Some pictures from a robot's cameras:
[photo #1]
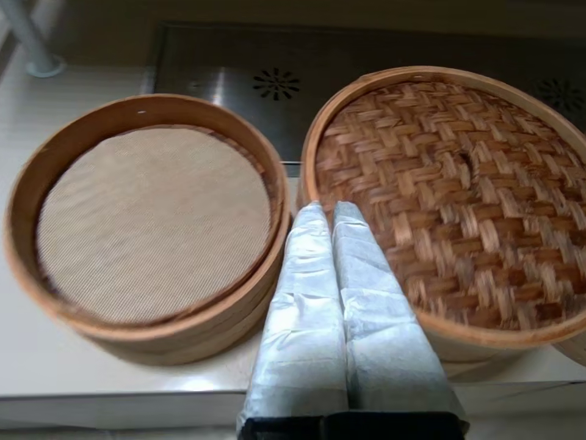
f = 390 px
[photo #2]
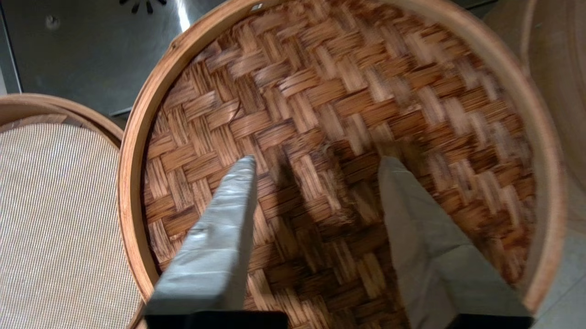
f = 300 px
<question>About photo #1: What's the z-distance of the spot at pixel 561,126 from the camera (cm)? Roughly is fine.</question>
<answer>34 cm.</answer>
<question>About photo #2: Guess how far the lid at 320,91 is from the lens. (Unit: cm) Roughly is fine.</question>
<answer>19 cm.</answer>
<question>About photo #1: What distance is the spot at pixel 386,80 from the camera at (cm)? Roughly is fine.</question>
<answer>36 cm.</answer>
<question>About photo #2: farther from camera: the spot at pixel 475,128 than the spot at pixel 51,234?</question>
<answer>No.</answer>
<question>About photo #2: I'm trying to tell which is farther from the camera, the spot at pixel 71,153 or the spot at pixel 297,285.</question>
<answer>The spot at pixel 71,153.</answer>
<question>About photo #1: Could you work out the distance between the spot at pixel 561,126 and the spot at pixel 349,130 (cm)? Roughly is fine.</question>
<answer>19 cm.</answer>
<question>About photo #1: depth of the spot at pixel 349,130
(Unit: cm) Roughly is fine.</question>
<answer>34 cm.</answer>
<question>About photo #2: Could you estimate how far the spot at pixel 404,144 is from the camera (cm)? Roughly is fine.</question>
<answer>18 cm.</answer>
